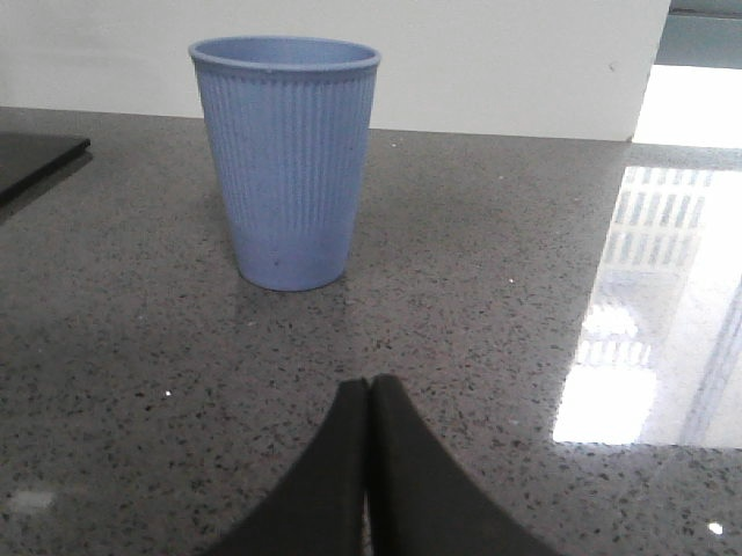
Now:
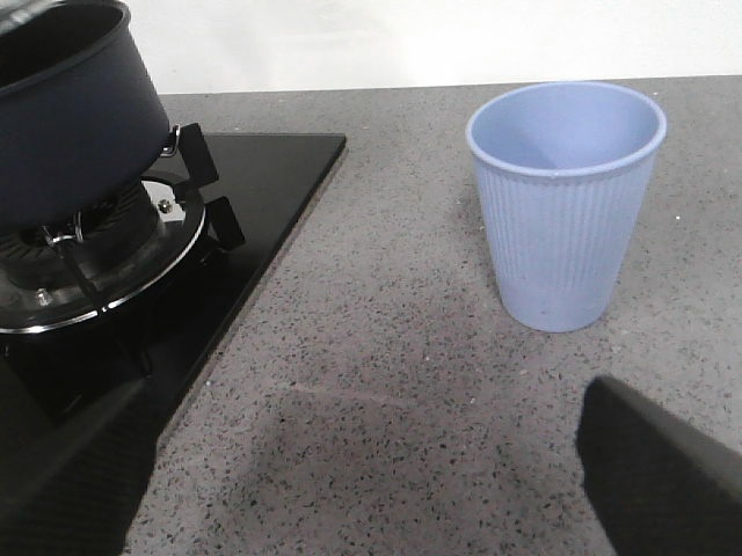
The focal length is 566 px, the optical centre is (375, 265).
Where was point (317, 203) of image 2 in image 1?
[37, 192]
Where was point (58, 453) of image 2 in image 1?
on the gripper
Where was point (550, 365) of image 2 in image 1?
[281, 317]
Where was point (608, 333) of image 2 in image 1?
[343, 290]
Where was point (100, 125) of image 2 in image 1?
out of view
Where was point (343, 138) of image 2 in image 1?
[86, 140]
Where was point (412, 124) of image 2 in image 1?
[169, 140]
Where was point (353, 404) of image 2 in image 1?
[26, 363]
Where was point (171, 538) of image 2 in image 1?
out of view
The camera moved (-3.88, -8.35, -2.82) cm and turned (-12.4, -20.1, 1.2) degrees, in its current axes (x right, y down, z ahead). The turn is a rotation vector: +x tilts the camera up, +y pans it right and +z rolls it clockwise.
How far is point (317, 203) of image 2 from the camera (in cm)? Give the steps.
Same point in image 1: (37, 192)
Lens distortion: small
Corrected for the turn = (37, 192) rotated by (12.4, 20.1, -1.2) degrees = (256, 84)
Shift in y = 84 − 203 = -119 px
Pixels from centre = 84 − 265 = -181 px
Depth = (focal length × move down − pixels from centre × move ahead) ÷ shift = (566 × (-8.35) − (-181) × (-2.82)) ÷ (-119) = (-4726.1 − 510.42) ÷ (-119) = -5236.52 ÷ (-119) = 44.0 cm
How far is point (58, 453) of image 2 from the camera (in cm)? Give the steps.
Same point in image 1: it moves with the camera, so can't triangulate
Estimated depth ≈ 7.8 cm
